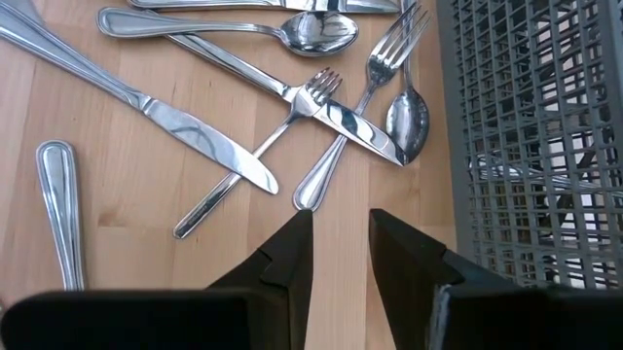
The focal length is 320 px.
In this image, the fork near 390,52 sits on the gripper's right.
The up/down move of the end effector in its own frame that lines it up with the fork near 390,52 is 5.7 cm up.
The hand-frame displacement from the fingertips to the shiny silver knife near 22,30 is 19.2 cm left, 7.0 cm up and 12.0 cm forward.
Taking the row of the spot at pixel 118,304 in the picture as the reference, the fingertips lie above it.
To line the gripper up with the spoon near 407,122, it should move 6.8 cm right and 0.4 cm up.
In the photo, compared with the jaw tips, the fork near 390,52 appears higher.
